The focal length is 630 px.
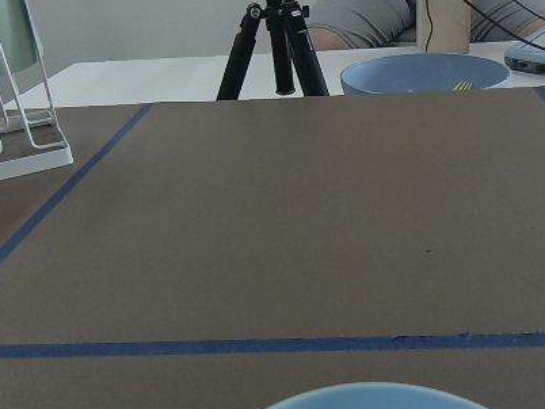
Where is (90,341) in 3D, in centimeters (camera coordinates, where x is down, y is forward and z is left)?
(6.7, 31.5, 8.8)

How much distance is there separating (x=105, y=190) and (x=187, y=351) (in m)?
0.215

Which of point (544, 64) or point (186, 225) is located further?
point (544, 64)

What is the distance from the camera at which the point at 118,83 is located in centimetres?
118.5

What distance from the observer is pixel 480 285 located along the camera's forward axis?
322 mm

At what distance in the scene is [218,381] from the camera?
0.917 feet

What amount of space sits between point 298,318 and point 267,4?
459 millimetres

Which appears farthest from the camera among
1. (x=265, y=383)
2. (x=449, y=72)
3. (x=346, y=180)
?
(x=449, y=72)

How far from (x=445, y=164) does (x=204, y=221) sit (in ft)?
0.603

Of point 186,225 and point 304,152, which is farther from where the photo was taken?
point 304,152

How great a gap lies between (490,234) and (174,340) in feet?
0.626

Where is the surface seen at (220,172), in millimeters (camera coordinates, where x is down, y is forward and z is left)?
(-25, 490, 40)

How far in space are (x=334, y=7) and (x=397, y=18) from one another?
165 mm

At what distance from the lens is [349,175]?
462 mm

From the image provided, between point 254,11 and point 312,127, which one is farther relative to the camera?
point 254,11

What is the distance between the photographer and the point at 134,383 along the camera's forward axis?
0.932 feet

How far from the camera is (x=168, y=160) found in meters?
0.524

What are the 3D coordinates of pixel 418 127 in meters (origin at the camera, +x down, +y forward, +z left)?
(-0.067, 0.540, -0.127)

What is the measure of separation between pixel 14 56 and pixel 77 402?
0.355m

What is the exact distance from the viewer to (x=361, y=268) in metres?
0.347

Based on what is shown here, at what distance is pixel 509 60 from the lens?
1047mm

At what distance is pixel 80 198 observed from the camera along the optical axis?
1.550 feet

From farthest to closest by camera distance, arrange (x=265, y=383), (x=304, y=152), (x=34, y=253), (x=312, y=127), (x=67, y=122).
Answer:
(x=67, y=122) → (x=312, y=127) → (x=304, y=152) → (x=34, y=253) → (x=265, y=383)
